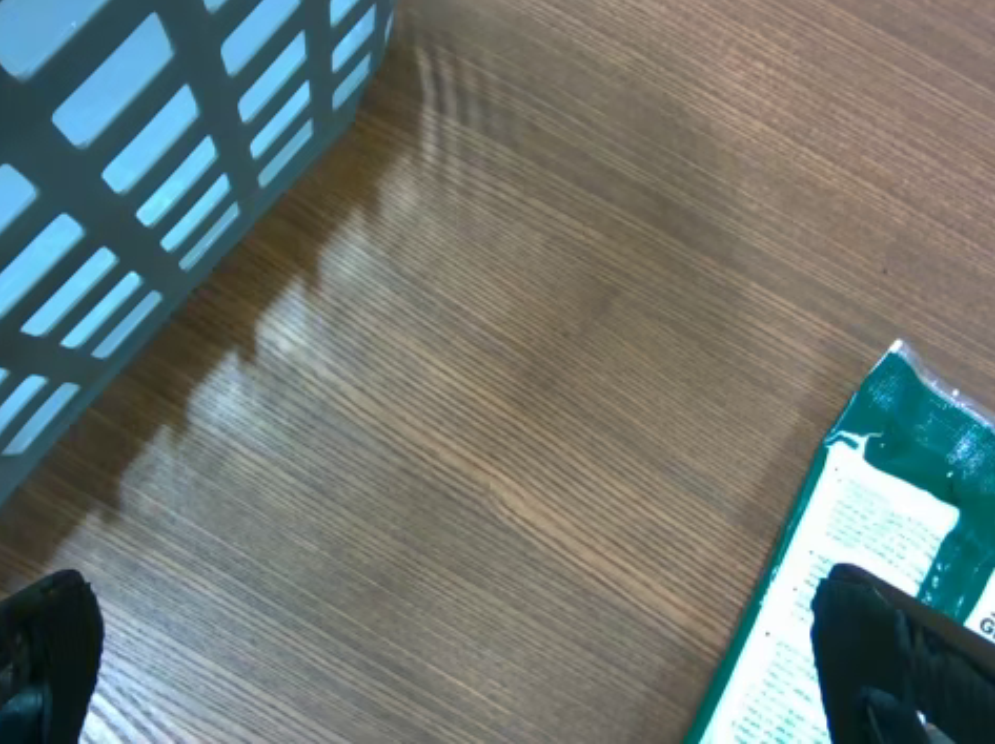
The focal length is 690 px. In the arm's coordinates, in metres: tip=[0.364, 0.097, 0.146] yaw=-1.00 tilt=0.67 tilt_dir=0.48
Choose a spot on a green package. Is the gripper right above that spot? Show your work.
Green package: at (941, 503)
Spot straight below the gripper: (425, 549)
Error right in the image ≈ 0.194 m
Error up in the image ≈ 0.018 m
Image right, in the arm's axes = (cos(yaw), sin(yaw)) = (cos(-1.00), sin(-1.00)) = (0.540, -0.841)
Image up, in the arm's axes = (-sin(yaw), cos(yaw)) = (0.841, 0.540)
Move = error right × image right + error up × image up = 0.194 × (0.540, -0.841) + 0.018 × (0.841, 0.540) = (0.120, -0.153) m
Target = tip + move = (0.364, 0.097) + (0.120, -0.153) = (0.484, -0.056) m
Length of the move = √(0.120² + (-0.153)²) = 0.194 m
Lined up (within 0.02 m)? 0.194 ≥ 0.02, so no
